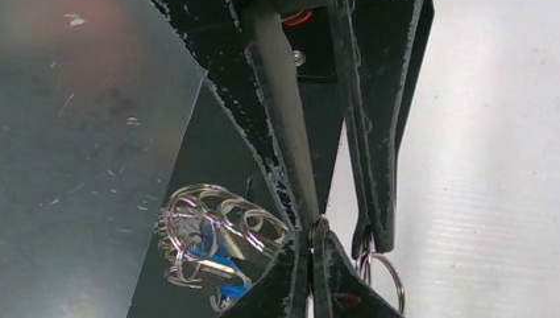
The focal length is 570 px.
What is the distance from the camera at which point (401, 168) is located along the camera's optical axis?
41.2 cm

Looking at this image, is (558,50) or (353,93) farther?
(558,50)

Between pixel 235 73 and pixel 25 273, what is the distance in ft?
1.246

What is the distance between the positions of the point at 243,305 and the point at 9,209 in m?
0.438

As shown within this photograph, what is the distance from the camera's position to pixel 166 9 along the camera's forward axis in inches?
4.82

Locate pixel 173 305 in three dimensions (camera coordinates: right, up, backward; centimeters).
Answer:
(-7.5, -10.4, -40.6)

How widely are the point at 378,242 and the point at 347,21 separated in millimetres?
64

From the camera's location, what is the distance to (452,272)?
0.370 meters

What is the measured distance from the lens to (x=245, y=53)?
12.9 centimetres

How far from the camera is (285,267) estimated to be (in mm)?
114

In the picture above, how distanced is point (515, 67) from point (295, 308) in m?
0.390

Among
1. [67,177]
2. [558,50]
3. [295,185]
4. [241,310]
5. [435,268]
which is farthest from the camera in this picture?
[67,177]

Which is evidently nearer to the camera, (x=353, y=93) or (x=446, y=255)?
(x=353, y=93)

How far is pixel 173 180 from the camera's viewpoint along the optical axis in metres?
0.452

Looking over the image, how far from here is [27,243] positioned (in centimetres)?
45.8

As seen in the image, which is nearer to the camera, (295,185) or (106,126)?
(295,185)

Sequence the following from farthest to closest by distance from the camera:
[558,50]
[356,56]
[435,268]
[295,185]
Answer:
1. [558,50]
2. [435,268]
3. [295,185]
4. [356,56]

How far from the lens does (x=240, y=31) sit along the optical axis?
0.410ft

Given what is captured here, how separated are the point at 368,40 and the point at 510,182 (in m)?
0.304

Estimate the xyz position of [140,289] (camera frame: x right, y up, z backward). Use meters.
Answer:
(-0.101, -0.095, -0.418)

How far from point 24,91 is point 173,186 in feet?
0.614

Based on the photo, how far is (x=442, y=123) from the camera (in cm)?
42.0

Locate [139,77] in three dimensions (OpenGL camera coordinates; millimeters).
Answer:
(-122, 71, -508)
